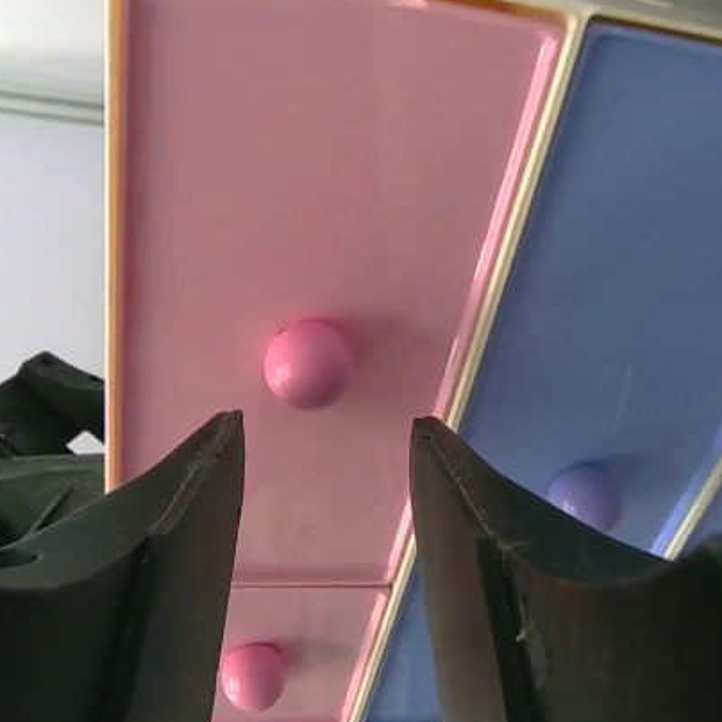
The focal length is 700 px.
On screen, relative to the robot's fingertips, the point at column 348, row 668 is lower.
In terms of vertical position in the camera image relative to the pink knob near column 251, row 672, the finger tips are further up.
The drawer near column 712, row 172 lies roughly 9.5 cm from the fingertips.
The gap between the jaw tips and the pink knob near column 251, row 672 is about 9.6 cm.
